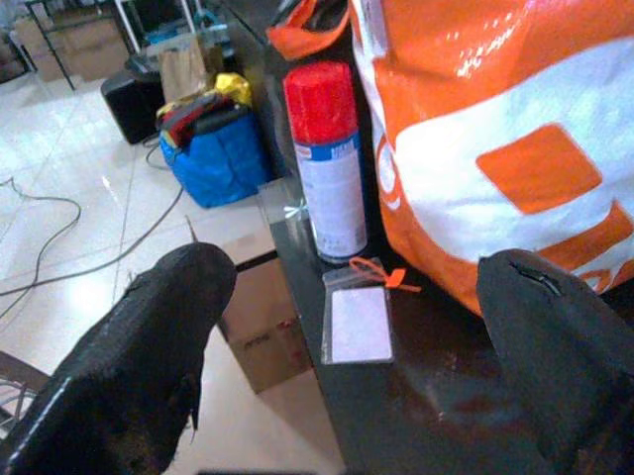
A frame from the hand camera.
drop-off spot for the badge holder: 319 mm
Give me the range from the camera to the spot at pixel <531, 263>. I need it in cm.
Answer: 8
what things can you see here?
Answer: there's a spray can, a clear badge holder with a white card, an orange and white bag, a blue bag, some cardboard boxes and cables on the floor, and two dark gripper fingers.
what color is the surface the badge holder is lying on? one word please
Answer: black
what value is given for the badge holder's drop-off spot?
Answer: the drop-off spot is given as 319 mm.
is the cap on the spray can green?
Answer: no, the cap on the spray can is red.
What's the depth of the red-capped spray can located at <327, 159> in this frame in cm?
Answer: 36
